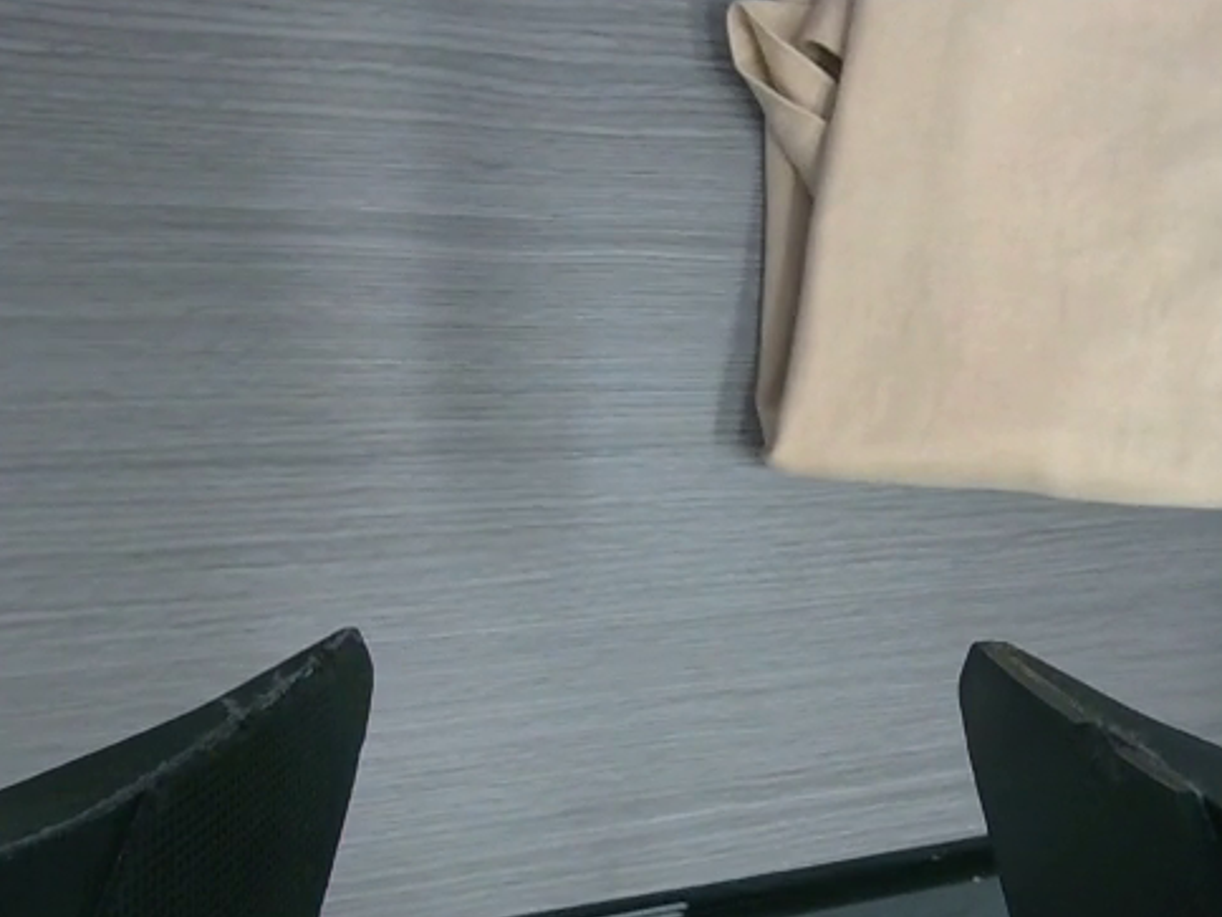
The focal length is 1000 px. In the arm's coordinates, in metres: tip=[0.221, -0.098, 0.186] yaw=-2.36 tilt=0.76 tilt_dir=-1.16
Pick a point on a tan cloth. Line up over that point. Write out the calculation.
Tan cloth: pixel (1066, 269)
Going straight down, the gripper lands at: (494, 498)
Error right in the picture ~ 0.189 m
Error up in the picture ~ 0.075 m
Picture right, in the arm's axes = (cos(yaw), sin(yaw)) = (cos(-2.36), sin(-2.36)) = (-0.710, -0.704)
Picture up, in the arm's axes = (-sin(yaw), cos(yaw)) = (0.704, -0.710)
Move = error right * picture right + error up * picture up = 0.189 * (-0.710, -0.704) + 0.075 * (0.704, -0.710) = (-0.081, -0.186) m
Goal = tip + move = (0.221, -0.098) + (-0.081, -0.186) = (0.140, -0.284) m
Length of the move = sqrt((-0.081)**2 + (-0.186)**2) = 0.203 m
Lined up already (within 0.02 m)? 0.203 >= 0.02, so no
